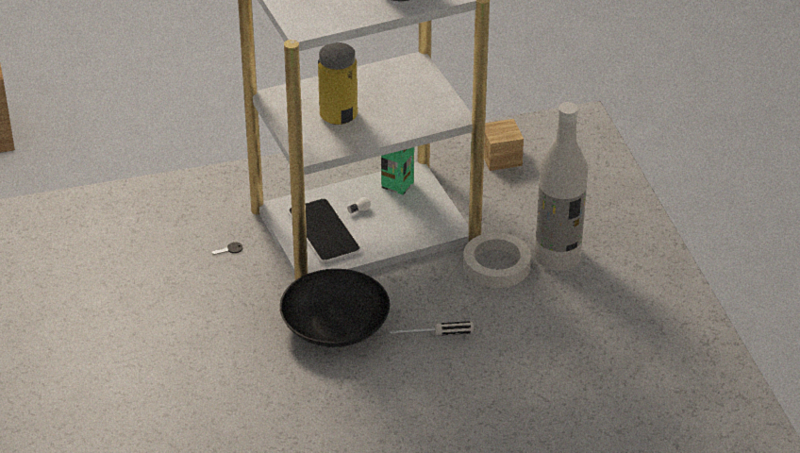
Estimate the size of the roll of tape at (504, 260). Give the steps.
True size ≈ 10.9 cm
Endpoints: (463, 260), (530, 260)
Size in the image = 530 - 463 = 67 px
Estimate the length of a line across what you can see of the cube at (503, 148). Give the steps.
True size ≈ 8.4 cm
Endpoints: (503, 120), (503, 168)
Size in the image = 168 - 120 = 48 px
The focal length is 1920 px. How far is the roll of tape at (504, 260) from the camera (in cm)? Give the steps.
Distance = focal length × true size / size in the image = 1920 × 10.9 / 67 = 312.4 cm
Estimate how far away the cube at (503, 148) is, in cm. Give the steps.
Distance = focal length × true size / size in the image = 1920 × 8.4 / 48 = 336.0 cm
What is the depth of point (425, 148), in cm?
330.0
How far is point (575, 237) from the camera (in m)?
3.099
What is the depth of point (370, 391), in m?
2.922
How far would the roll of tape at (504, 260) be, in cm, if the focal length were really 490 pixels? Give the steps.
Distance = focal length × true size / size in the image = 490 × 10.9 / 67 = 79.7 cm
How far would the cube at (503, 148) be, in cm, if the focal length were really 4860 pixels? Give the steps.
Distance = focal length × true size / size in the image = 4860 × 8.4 / 48 = 850.5 cm
